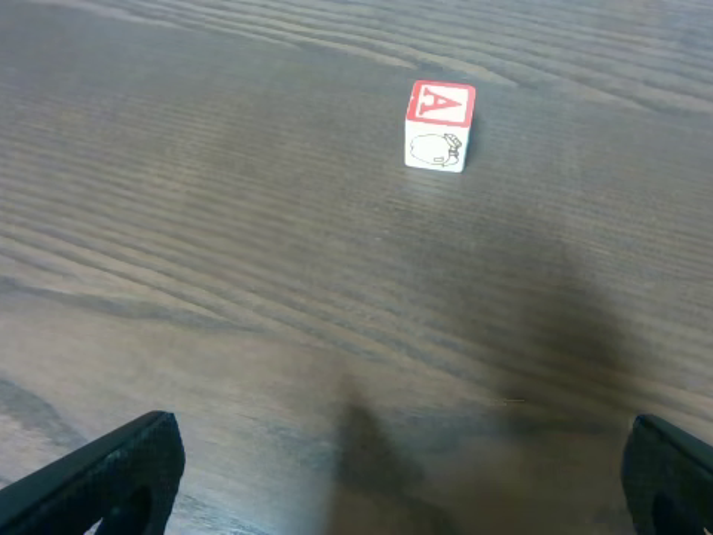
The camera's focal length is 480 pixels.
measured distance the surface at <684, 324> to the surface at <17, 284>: 11.6 in
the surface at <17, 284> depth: 9.1 in
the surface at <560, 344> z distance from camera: 7.5 in
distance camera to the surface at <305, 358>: 7.8 in
